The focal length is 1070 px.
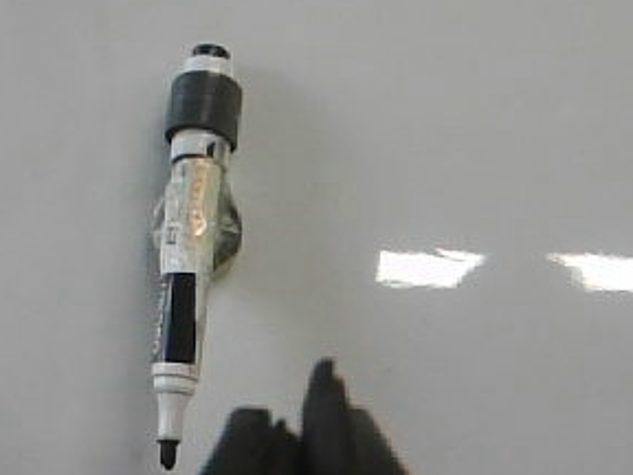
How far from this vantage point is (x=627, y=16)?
0.374 m

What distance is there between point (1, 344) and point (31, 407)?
0.078 feet

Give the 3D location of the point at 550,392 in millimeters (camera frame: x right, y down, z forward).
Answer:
(77, 51, 357)

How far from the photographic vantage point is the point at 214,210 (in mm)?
348

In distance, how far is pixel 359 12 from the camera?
37.5 centimetres

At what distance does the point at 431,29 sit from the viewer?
14.72 inches

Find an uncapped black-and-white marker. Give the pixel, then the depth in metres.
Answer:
[187,253], 0.340 metres

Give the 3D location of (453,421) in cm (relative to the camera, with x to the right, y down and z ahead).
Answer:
(4.5, 6.1, 35.6)

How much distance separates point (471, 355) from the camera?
1.178ft

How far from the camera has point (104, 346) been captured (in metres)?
0.358

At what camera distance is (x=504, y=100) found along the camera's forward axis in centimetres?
37.0

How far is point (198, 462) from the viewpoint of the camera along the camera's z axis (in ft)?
1.165

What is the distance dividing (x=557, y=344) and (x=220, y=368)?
0.368 feet

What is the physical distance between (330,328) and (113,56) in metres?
0.120

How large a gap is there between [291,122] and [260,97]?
1.4 centimetres
